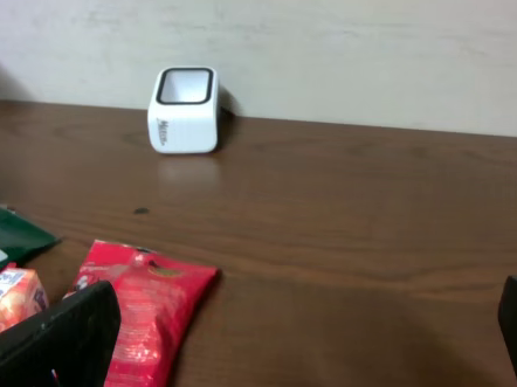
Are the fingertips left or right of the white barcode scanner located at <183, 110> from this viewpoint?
Right.

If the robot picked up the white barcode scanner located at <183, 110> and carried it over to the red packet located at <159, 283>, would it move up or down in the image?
Down.

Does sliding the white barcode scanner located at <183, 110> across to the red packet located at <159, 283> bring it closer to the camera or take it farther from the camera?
Closer.

